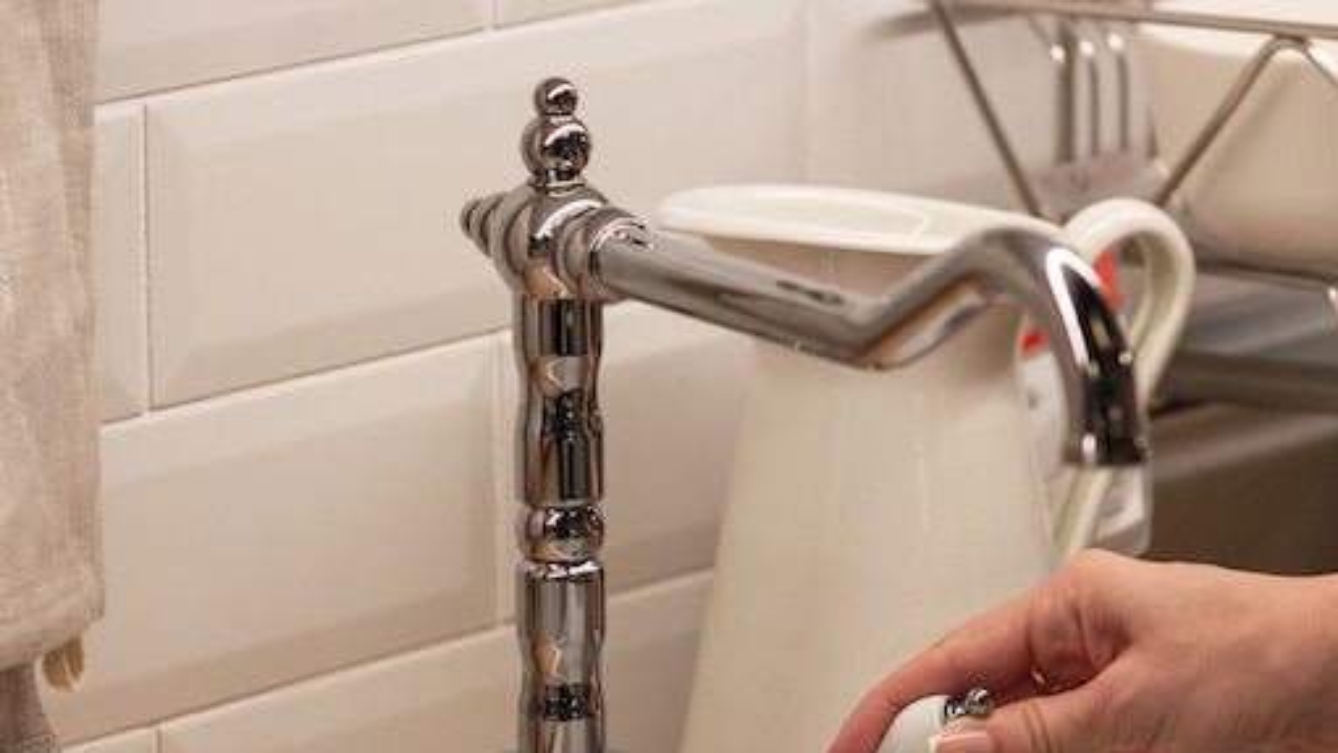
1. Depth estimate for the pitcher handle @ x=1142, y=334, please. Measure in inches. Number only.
67.5
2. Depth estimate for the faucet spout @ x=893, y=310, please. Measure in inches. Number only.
54.3
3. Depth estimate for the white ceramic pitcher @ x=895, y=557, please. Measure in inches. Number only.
64.3
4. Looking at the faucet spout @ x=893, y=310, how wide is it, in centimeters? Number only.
2.9
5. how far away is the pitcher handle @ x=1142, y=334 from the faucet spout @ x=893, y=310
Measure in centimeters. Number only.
34.9
